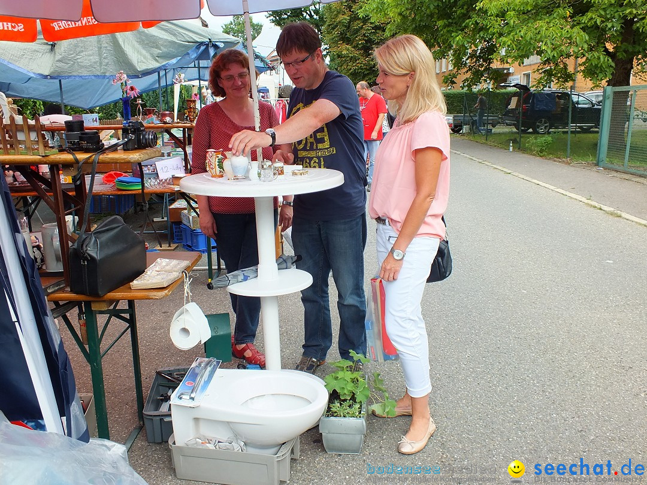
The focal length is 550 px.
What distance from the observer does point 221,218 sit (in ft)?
10.5

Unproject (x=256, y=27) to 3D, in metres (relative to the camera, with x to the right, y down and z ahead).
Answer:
(-9.45, -30.11, 77.38)

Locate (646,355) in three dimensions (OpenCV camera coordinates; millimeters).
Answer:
(2086, 734, 3568)

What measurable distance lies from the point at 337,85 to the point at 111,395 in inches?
84.7

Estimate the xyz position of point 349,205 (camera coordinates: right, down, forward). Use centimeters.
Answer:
(14, -20, 292)

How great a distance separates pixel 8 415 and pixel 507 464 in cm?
209

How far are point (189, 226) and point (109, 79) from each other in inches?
248

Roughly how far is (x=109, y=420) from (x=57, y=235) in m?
1.04

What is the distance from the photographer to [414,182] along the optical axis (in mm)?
2465

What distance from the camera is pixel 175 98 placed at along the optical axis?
34.3ft

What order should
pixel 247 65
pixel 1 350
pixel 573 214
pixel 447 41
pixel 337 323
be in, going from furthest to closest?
pixel 447 41 > pixel 573 214 > pixel 337 323 > pixel 247 65 > pixel 1 350

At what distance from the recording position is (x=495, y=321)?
165 inches

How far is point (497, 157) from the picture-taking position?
14.5 metres

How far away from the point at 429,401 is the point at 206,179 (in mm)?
1731

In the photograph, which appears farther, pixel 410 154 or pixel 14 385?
pixel 410 154

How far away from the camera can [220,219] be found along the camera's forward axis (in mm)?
3211

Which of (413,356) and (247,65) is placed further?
(247,65)

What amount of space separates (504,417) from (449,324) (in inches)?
51.3

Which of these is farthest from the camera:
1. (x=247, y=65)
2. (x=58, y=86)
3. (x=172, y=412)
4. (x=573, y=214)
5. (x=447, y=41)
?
(x=447, y=41)

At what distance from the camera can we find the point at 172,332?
95.5 inches

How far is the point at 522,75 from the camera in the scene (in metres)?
34.9

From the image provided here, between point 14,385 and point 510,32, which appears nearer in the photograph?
point 14,385

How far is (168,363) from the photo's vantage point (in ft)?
11.8
